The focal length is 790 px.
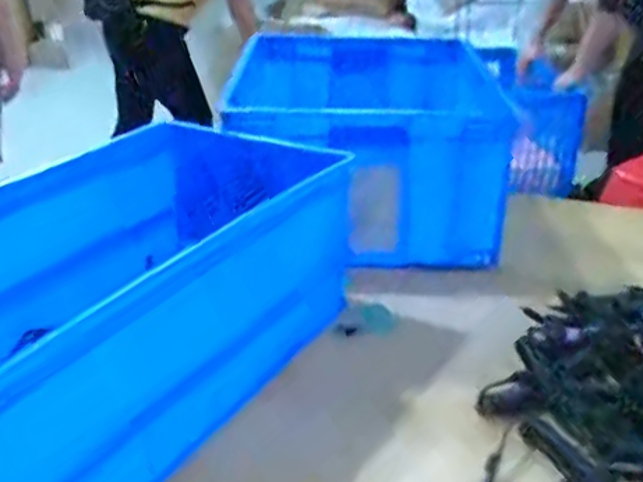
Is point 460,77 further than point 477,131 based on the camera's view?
Yes

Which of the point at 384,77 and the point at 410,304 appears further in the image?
the point at 384,77

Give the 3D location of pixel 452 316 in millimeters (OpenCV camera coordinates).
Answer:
(181, 105, 1093)

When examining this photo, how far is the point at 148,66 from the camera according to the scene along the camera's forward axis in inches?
107.95

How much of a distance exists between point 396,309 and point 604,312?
0.30m

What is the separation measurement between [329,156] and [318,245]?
0.11 m

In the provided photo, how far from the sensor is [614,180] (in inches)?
109.18

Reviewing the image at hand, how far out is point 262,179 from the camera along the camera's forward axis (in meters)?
1.04

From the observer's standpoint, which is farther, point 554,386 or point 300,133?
point 300,133

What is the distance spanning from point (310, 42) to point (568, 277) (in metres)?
0.65

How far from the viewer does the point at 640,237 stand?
149.4 cm

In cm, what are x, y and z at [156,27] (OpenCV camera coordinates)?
(-54.4, -70.8, 264.0)

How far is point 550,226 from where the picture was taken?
1267mm

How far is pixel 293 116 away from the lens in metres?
1.06

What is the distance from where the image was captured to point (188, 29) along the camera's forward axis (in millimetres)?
2678

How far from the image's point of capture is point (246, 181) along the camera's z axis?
1.05 m

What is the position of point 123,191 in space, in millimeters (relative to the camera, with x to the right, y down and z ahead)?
(-260, -65, 1049)

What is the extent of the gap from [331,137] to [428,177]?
14.7 centimetres

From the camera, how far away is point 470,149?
108.4cm

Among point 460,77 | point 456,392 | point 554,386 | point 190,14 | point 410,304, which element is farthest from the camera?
point 190,14

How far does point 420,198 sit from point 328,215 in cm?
15.6

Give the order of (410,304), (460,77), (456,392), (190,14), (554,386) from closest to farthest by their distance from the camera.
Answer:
(554,386), (456,392), (410,304), (460,77), (190,14)

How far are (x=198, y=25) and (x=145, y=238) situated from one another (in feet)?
5.75
